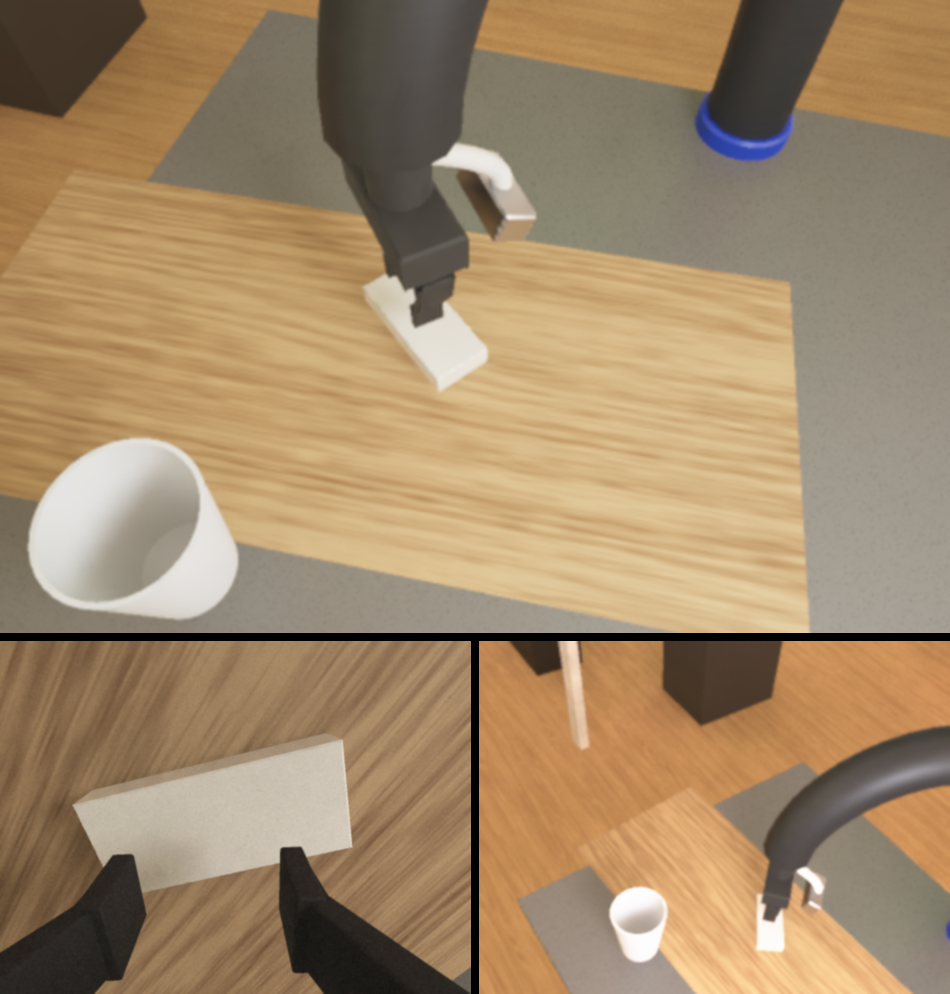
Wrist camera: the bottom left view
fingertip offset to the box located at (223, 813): Right: 4 millimetres / up: 11 millimetres / forward: 31 millimetres.
